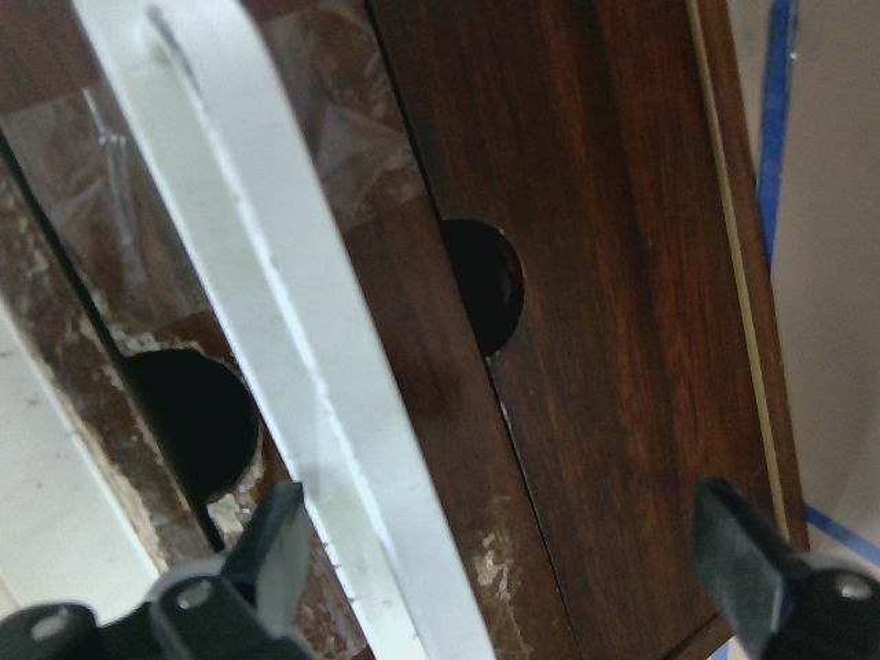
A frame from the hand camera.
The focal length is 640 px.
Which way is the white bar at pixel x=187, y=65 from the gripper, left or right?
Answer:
That's left.
